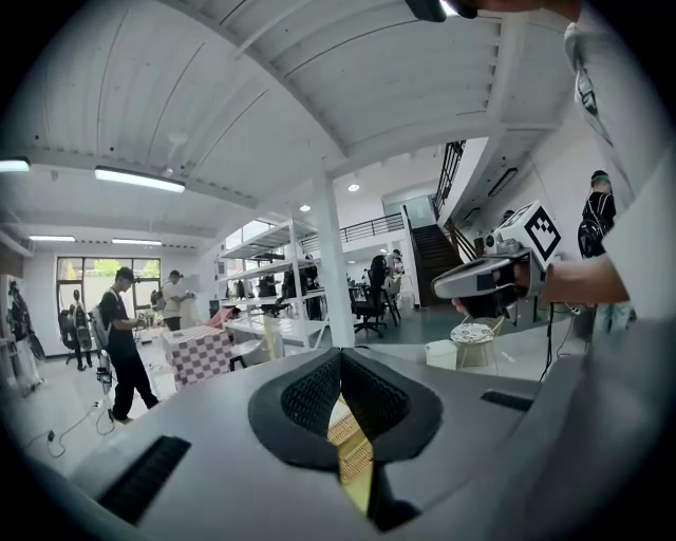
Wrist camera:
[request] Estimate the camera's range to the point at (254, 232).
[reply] around 6.699 meters
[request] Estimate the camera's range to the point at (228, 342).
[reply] around 1.440 meters
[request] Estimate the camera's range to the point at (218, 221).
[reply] around 3.085 meters
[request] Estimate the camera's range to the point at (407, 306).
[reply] around 3.370 meters
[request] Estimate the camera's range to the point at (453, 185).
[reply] around 3.097 meters
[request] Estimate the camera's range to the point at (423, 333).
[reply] around 1.869 meters
